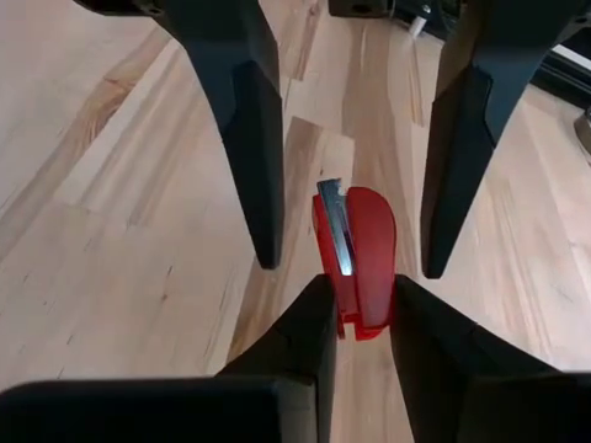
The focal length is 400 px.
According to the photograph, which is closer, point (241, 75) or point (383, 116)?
point (241, 75)

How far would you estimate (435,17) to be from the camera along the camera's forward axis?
15.65 inches

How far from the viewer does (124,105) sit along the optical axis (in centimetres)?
21.7

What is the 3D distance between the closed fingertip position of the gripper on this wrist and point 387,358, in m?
0.087

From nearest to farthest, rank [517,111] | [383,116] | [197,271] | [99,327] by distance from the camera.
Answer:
1. [99,327]
2. [197,271]
3. [383,116]
4. [517,111]

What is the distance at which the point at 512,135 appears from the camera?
34.4cm

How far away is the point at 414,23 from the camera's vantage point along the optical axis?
0.391 metres

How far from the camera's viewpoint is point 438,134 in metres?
0.107

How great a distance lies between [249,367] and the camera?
0.201 ft

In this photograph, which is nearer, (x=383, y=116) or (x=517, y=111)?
(x=383, y=116)

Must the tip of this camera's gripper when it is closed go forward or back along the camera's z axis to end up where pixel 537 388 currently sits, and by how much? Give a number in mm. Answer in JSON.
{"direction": "back", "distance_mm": 68}

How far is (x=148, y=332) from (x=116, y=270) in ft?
0.097

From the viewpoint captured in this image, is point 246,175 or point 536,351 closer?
point 246,175

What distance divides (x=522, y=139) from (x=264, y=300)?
300 mm

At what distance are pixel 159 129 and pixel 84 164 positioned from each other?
0.043 m

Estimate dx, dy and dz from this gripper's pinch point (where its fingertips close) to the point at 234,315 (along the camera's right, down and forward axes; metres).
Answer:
(-0.045, 0.021, 0.061)

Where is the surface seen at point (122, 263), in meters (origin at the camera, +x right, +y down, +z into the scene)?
(-0.070, 0.017, 0.167)

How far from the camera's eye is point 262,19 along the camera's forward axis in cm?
10.6

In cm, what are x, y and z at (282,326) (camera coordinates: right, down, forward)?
(-0.2, 2.0, 7.5)

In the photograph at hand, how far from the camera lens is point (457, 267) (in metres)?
0.227

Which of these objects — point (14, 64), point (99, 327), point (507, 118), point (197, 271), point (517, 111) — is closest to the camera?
point (507, 118)

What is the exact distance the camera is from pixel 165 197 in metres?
0.192

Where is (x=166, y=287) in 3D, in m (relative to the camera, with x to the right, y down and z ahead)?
(-0.052, 0.027, 0.167)

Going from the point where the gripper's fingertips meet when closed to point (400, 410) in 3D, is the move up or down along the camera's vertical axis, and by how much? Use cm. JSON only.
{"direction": "down", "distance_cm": 6.2}

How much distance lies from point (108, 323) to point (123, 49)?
0.168m

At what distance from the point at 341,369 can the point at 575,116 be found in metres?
0.430

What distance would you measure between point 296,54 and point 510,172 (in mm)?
193
